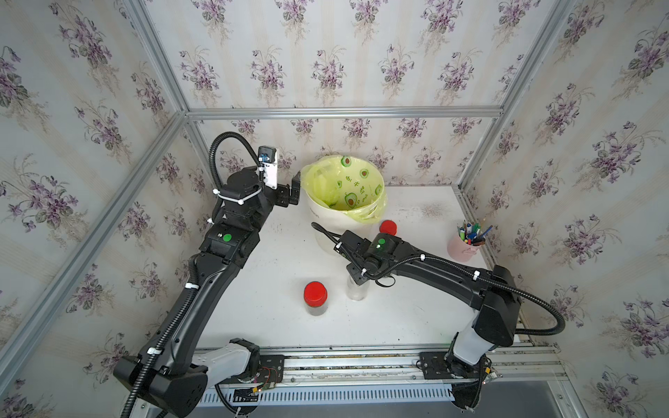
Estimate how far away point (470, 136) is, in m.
1.08
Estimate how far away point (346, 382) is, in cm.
73.1
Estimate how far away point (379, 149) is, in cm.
113.8
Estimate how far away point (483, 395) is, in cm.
71.1
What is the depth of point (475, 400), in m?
0.70
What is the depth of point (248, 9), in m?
0.75
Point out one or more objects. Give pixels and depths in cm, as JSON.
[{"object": "left red lid jar", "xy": [315, 293], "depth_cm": 77.2}, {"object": "green avocado print bag", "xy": [355, 187], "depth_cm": 95.7}, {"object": "aluminium frame bars", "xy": [63, 292], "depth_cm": 50.3}]
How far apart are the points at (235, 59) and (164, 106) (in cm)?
28.8
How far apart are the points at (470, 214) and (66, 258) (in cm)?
134.7
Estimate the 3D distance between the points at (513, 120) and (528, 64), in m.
0.19
